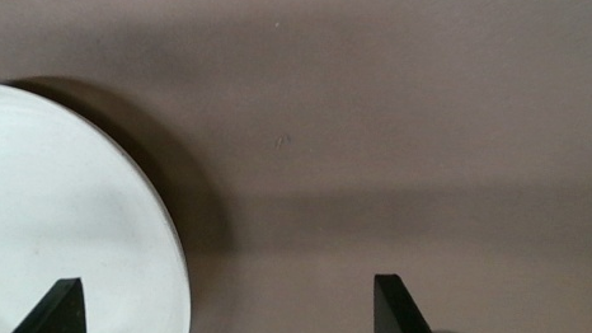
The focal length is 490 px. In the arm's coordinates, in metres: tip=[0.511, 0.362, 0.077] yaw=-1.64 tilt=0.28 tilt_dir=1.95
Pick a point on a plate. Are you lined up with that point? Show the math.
Plate: pixel (5, 231)
Spot straight below the gripper: (276, 197)
Error right in the picture ≈ -0.155 m
Error up in the picture ≈ -0.035 m
Picture right, in the arm's axes = (cos(yaw), sin(yaw)) = (cos(-1.64), sin(-1.64)) = (-0.069, -0.998)
Picture up, in the arm's axes = (-sin(yaw), cos(yaw)) = (0.998, -0.069)
Move = error right * picture right + error up * picture up = -0.155 * (-0.069, -0.998) + (-0.035) * (0.998, -0.069) = (-0.024, 0.157) m
New position = tip + move = (0.511, 0.362) + (-0.024, 0.157) = (0.487, 0.519) m
Length of the move = sqrt((-0.024)^2 + 0.157^2) = 0.159 m
Lined up (within 0.02 m)? 0.159 >= 0.02, so no
